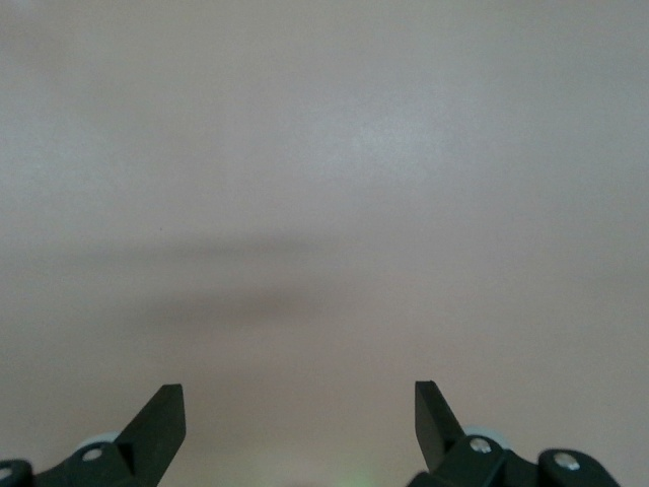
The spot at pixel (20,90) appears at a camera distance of 58 centimetres.
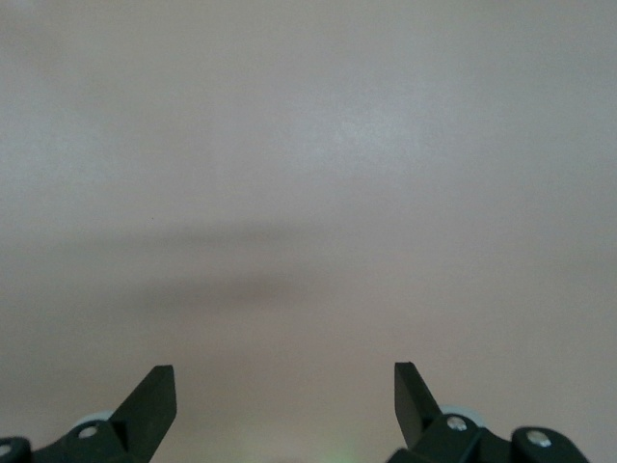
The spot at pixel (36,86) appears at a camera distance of 58 centimetres.
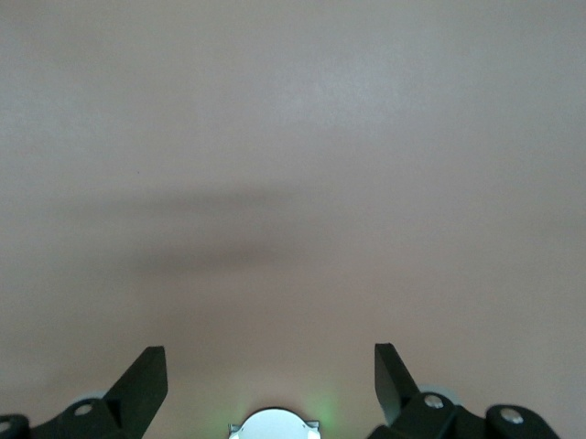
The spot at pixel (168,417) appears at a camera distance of 71 centimetres.
